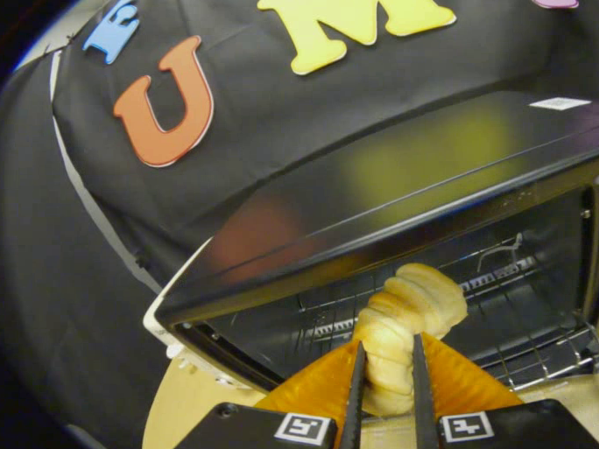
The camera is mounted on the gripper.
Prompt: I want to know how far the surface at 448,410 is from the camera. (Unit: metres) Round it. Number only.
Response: 0.06

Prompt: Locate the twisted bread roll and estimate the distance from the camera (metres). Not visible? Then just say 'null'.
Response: 402,320, 0.13 m

